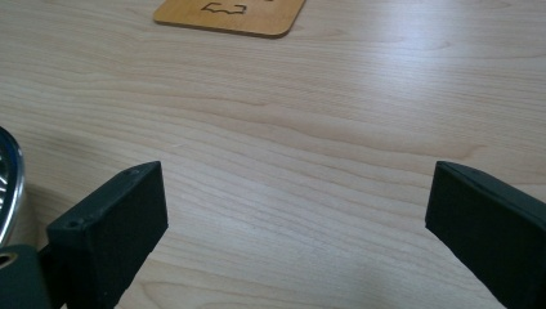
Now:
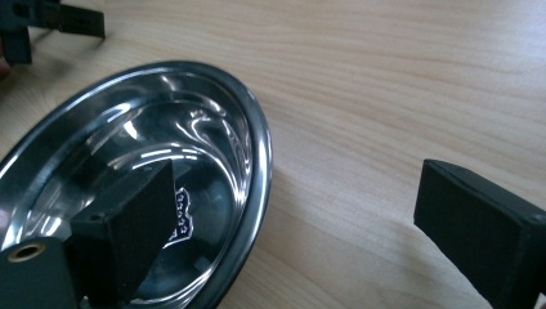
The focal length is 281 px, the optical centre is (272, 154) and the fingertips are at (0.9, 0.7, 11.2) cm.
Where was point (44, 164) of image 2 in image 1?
out of view
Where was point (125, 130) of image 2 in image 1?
out of view
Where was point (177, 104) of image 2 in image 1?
out of view
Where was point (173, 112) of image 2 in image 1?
out of view
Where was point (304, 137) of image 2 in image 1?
[105, 171]
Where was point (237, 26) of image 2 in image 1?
[61, 74]
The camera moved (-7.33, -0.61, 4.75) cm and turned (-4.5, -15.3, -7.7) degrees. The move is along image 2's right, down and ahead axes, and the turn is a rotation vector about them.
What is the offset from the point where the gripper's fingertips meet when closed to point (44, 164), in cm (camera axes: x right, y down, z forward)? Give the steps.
Match in image 1: out of view, so can't triangulate
Depth by eye ≈ 15.0 cm
Right of the camera = (x - centre x) × depth / focal length = (44 - 272) × 15.0 / 281 = -12.2 cm
Down from the camera = (y - centre y) × depth / focal length = (164 - 154) × 15.0 / 281 = 0.5 cm
From the fingertips = (right, down, depth) - fingertips = (-12.2, 0.5, 15.0) - (0.9, 0.7, 11.2) = (-13.1, -0.2, 3.8) cm
Is that point where the fingertips would close? no
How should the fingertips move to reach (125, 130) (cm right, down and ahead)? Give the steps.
Match in image 1: out of view, so can't triangulate
Depth by eye ≈ 15.9 cm
Right of the camera = (x - centre x) × depth / focal length = (125 - 272) × 15.9 / 281 = -8.3 cm
Down from the camera = (y - centre y) × depth / focal length = (130 - 154) × 15.9 / 281 = -1.4 cm
From the fingertips = (right, down, depth) - fingertips = (-8.3, -1.4, 15.9) - (0.9, 0.7, 11.2) = (-9.2, -2.1, 4.7) cm
Is that point where the fingertips would close? no
